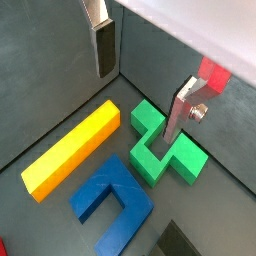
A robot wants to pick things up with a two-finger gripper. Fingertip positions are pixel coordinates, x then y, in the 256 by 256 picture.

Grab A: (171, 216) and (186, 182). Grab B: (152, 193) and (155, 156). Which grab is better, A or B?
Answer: B

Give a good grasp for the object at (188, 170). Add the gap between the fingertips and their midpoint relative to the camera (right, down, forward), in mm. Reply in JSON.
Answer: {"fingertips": [[160, 151], [170, 179]], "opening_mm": 47, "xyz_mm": [79, 53, 309]}

